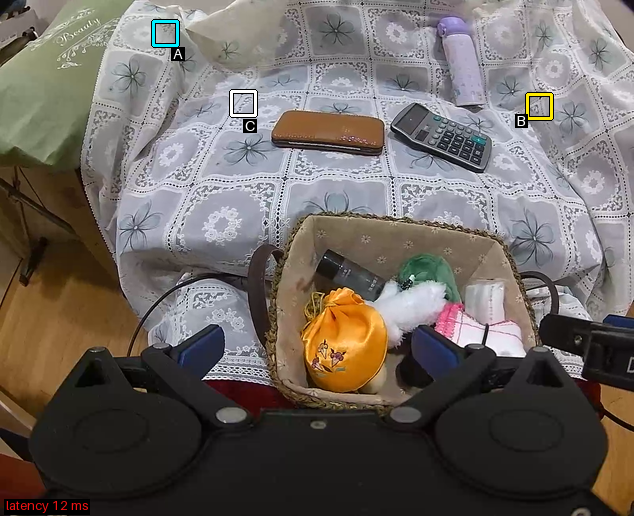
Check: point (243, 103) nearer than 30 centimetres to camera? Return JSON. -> {"estimate": false}
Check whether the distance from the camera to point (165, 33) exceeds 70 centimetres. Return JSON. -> {"estimate": false}
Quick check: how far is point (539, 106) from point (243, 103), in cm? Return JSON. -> {"estimate_cm": 55.6}
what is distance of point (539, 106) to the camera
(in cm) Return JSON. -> {"estimate_cm": 38.2}
